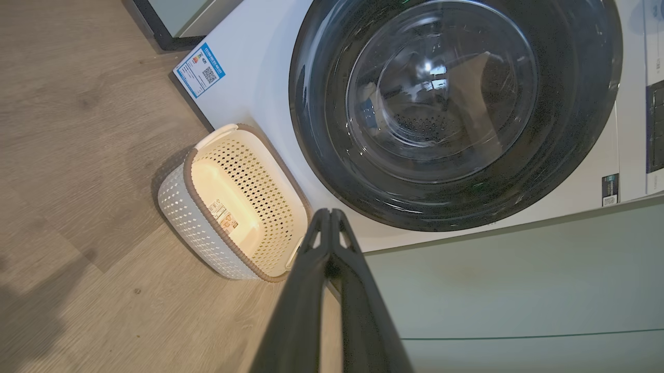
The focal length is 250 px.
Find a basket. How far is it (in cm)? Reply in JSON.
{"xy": [234, 205], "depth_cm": 58.6}
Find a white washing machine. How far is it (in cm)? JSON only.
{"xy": [457, 119], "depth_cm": 42.7}
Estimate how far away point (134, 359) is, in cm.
35.5
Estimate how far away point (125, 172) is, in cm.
42.8
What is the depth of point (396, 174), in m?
0.483
